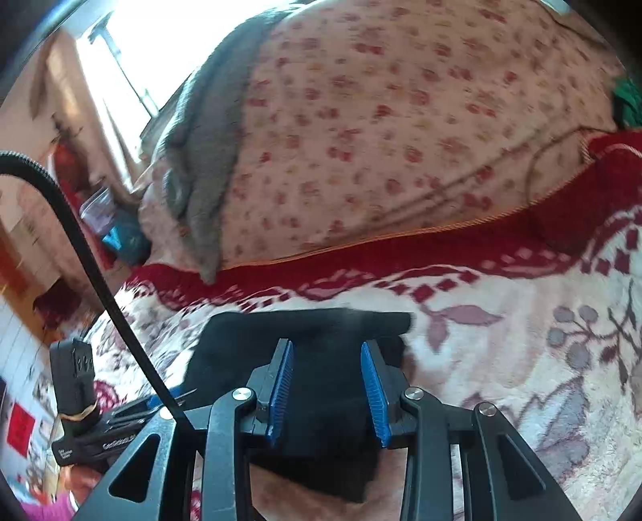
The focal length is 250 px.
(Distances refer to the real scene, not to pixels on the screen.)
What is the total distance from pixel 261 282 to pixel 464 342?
0.391 meters

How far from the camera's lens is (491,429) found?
2.11 inches

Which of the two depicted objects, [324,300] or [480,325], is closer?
[480,325]

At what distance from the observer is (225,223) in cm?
55.5

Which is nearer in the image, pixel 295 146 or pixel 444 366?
pixel 444 366

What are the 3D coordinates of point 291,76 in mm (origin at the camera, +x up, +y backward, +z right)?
(413, -358, -64)

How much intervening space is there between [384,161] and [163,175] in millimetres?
695

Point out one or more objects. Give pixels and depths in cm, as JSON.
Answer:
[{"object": "pants", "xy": [321, 333], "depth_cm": 19.4}]

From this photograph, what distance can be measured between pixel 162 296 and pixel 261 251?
0.373 metres

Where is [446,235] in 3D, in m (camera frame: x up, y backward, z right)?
(0.073, -0.331, 0.182)

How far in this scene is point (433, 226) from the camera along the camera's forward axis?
1.145ft

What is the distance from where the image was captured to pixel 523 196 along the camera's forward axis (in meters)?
0.254

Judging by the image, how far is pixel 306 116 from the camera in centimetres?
39.5

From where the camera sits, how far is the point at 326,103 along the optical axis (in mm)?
368

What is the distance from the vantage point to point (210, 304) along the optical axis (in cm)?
51.0

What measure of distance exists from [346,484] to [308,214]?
411 mm

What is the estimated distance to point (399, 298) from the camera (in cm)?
27.1

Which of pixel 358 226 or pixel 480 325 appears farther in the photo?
pixel 358 226
